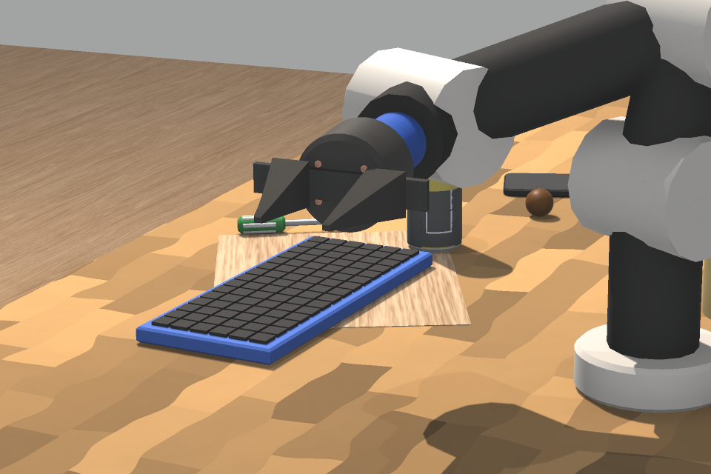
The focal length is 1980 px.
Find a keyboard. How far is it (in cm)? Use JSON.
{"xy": [284, 299], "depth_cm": 171.3}
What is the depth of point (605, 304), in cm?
174.8
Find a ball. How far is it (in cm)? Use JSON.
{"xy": [539, 202], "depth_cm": 200.2}
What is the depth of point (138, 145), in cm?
583.1
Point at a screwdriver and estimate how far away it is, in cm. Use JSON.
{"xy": [270, 226], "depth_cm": 196.0}
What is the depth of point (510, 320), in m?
1.709
